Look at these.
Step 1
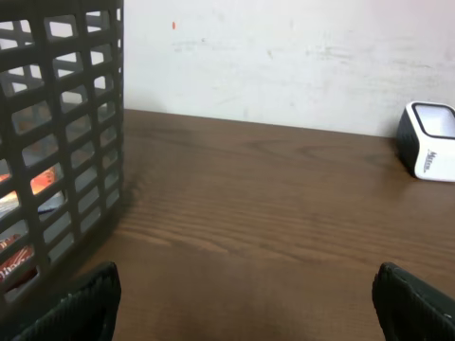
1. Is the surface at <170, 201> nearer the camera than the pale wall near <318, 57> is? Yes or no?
yes
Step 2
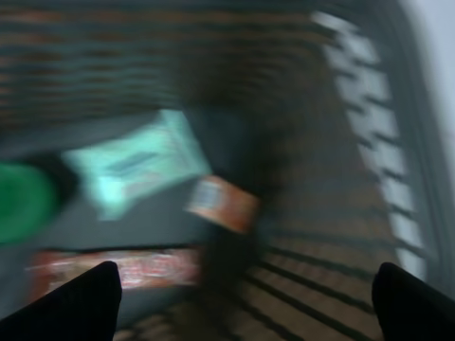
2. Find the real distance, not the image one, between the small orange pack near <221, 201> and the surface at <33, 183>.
8.2 in
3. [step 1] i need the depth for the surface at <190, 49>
22.4 in
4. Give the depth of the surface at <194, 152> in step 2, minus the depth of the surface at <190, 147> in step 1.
-4.8 in
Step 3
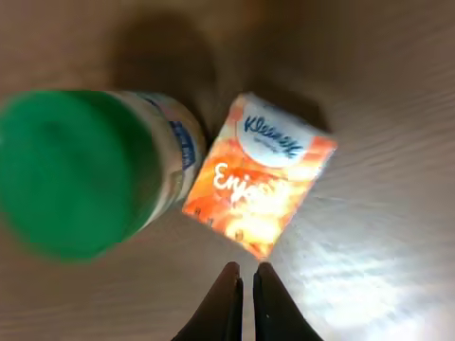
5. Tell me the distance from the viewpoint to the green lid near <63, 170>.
4.3 in
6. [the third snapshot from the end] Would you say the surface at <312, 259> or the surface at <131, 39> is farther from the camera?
the surface at <131, 39>
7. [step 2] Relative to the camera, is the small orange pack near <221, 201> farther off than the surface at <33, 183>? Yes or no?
yes
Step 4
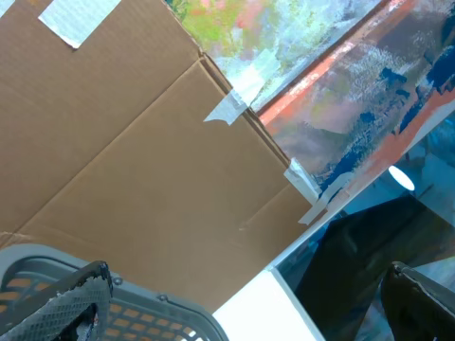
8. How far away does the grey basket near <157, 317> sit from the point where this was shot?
21.0 in
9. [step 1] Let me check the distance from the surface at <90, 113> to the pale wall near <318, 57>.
16.7 in
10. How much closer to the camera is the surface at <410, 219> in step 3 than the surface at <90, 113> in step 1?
3.2 in
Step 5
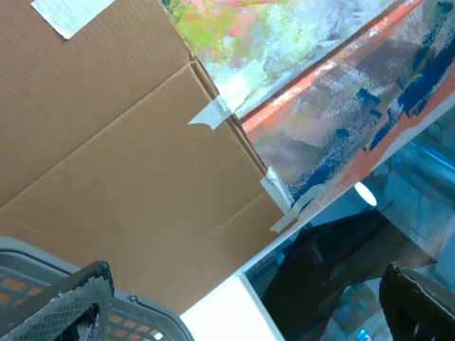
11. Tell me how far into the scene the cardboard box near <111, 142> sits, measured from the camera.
19.4 in
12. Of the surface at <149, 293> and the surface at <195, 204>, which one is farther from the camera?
the surface at <149, 293>
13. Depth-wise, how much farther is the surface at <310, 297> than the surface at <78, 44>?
16.9 in
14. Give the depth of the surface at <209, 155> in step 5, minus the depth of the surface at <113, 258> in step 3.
14.8 in
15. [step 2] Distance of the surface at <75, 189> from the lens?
13.4 in
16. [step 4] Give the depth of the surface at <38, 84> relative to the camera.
15.5 in
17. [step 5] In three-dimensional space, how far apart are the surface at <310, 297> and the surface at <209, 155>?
20.0 in
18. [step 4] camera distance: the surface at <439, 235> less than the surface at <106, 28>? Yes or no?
no
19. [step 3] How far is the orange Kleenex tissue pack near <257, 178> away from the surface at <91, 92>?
3.1 in
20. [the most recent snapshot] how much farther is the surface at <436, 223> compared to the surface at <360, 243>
72.3 in
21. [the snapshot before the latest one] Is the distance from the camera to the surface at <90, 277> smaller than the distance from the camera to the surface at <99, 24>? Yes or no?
yes
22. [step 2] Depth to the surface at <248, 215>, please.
16.2 in
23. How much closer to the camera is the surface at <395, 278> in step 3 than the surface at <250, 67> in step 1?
15.5 in
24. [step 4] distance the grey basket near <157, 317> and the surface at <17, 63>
16.9 in
